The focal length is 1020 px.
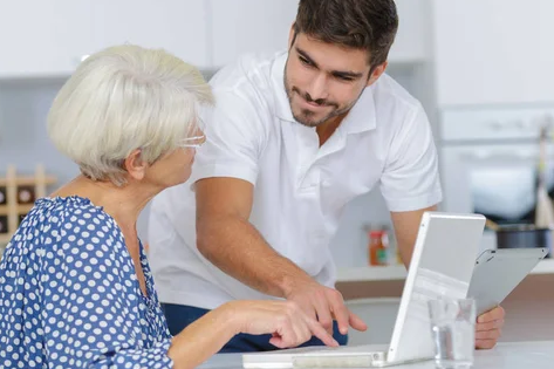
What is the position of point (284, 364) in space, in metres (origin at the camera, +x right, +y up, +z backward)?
(0.01, -0.24, -1.34)

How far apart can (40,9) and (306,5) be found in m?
2.10

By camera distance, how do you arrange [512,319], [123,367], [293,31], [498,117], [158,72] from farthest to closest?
[498,117] → [512,319] → [293,31] → [158,72] → [123,367]

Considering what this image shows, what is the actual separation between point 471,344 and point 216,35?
2.59 metres

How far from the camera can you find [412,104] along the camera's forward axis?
2116 mm

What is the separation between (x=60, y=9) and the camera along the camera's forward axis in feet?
12.1

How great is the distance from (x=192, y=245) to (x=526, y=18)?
2.04 meters

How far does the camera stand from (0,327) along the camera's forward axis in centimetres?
136

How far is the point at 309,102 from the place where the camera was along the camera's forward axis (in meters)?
1.87

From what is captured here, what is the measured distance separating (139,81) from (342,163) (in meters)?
0.73

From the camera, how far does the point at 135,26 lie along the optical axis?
12.2 feet

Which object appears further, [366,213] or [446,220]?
[366,213]

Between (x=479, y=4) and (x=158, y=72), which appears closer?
(x=158, y=72)

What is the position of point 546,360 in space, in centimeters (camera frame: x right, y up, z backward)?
(37, -24, -138)

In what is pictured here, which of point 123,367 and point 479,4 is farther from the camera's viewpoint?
point 479,4

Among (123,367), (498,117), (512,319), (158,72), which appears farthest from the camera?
(498,117)

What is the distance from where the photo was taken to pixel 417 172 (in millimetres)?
2099

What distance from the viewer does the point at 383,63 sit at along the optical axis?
1.92 metres

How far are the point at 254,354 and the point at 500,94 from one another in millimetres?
2440

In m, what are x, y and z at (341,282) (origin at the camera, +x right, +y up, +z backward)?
(0.18, -0.27, -2.77)

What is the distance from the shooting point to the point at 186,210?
2083mm

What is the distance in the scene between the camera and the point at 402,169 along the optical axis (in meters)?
2.10

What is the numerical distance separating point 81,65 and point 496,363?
2.32 feet
